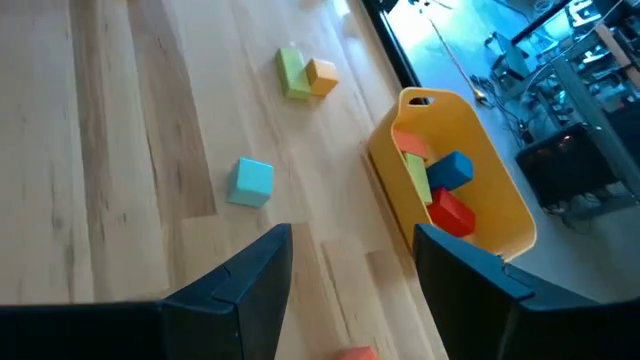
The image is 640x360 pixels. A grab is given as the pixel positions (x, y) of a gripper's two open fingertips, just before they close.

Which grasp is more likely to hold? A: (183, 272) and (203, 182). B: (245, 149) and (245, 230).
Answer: B

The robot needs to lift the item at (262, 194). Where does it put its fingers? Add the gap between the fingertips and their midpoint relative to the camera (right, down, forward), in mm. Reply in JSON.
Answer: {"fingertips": [[203, 182], [283, 193]], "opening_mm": 71, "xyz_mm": [-69, 6, 281]}

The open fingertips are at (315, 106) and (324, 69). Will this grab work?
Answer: Yes

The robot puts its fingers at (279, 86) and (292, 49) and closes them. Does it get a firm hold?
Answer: No

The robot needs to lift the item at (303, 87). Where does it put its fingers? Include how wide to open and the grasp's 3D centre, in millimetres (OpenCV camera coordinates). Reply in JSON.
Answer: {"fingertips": [[270, 49], [332, 97]], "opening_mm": 90, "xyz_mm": [-28, -125, 382]}

